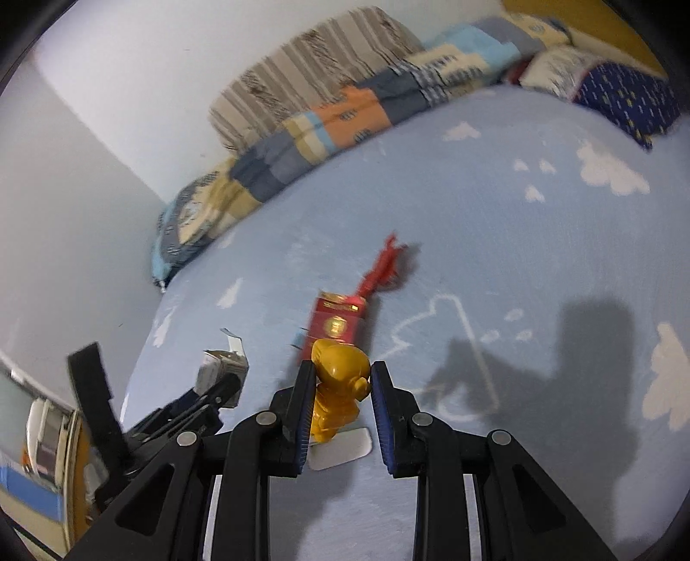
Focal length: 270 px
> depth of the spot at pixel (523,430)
14.5 cm
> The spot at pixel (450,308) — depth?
24.3 cm
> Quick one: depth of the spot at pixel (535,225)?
23.1 cm
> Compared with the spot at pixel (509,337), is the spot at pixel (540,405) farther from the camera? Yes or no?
No
